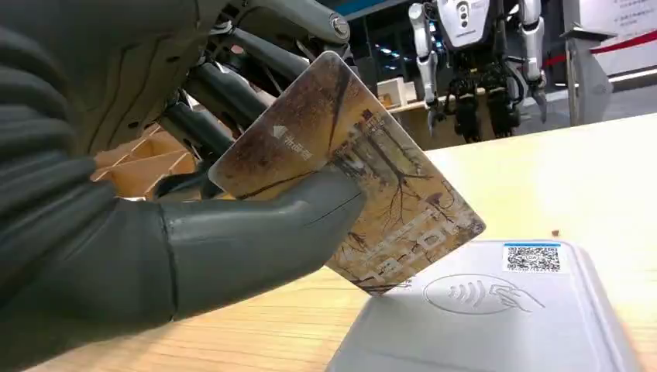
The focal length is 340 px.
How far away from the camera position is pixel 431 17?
6.447 feet

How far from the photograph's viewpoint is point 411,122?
2552 millimetres

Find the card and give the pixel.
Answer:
(349, 174)

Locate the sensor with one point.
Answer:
(496, 310)
